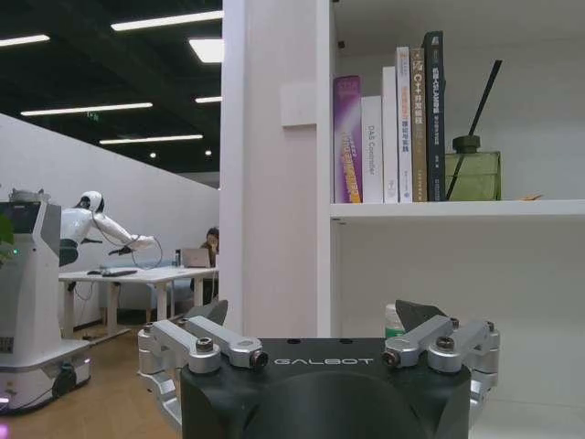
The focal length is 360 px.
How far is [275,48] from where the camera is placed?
2.546ft

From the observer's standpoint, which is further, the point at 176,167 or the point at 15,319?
the point at 176,167

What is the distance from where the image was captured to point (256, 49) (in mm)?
784

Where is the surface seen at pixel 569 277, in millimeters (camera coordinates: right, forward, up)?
(497, 642, -96)

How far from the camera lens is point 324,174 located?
1.617 feet

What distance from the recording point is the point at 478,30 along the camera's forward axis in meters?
0.633

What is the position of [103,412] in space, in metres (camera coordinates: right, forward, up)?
(-1.117, 2.104, -1.114)

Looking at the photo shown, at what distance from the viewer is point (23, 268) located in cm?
213.7

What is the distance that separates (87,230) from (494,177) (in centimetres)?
280.5

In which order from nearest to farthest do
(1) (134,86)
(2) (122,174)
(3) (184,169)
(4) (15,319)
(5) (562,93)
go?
(5) (562,93) → (4) (15,319) → (2) (122,174) → (1) (134,86) → (3) (184,169)

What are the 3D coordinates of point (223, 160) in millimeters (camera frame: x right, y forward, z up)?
(-150, 777, 137)

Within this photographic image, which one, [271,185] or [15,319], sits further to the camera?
[15,319]

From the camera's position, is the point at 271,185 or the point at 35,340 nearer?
the point at 271,185

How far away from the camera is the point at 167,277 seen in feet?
9.894

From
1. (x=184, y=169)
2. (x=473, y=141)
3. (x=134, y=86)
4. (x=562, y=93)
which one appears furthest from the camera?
(x=184, y=169)

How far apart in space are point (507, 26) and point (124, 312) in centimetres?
481.3

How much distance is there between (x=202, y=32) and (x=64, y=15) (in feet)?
5.208

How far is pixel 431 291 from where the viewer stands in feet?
2.249

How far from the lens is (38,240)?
7.121ft

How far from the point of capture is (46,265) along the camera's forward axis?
222.7 cm

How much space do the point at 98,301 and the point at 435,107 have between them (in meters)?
4.522

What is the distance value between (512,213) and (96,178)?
15.008ft

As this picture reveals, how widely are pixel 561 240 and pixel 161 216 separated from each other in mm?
5171
